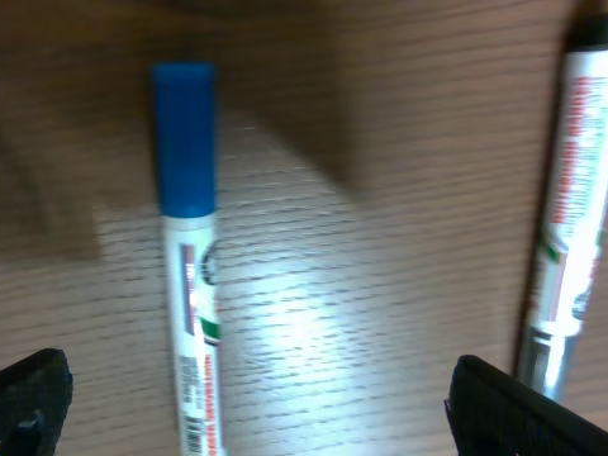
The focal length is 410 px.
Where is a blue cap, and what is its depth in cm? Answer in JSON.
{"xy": [183, 80], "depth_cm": 10.1}
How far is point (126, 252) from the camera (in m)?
0.129
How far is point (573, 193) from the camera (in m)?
0.128
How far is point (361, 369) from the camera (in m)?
0.157
